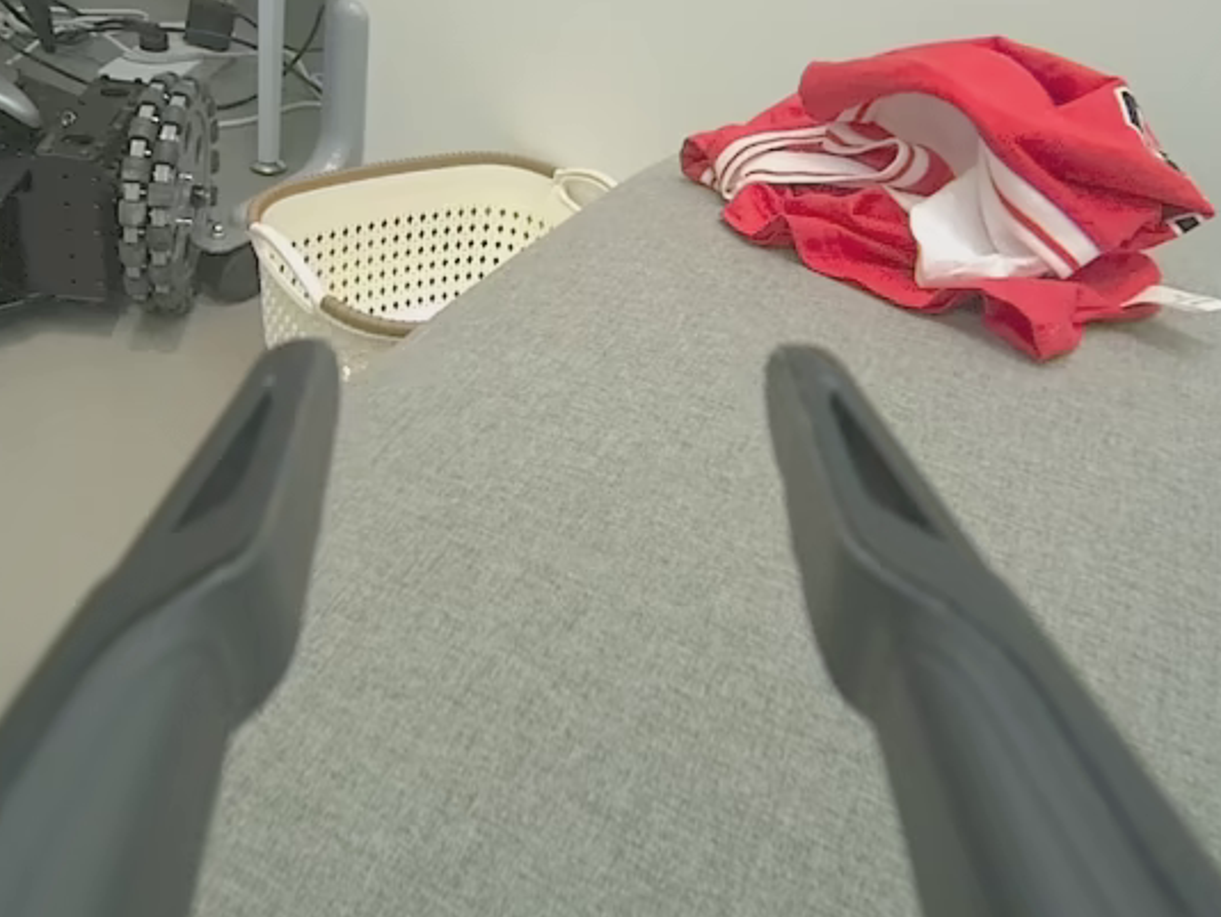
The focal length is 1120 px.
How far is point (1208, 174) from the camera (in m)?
0.77
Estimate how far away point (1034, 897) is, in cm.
6.0
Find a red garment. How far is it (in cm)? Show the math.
Position in the image: (959, 174)
Edges: (900, 305), (1002, 40)
Apparent size = sqrt((1002 - 900)**2 + (305 - 40)**2) = 284 px
Physical size ~ 11.2 cm
Distance = focal length * physical size / apparent size = 1120 * 11.2 / 284 = 44.2 cm
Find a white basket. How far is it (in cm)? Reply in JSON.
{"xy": [378, 236], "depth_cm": 98.8}
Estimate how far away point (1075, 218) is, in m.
0.41
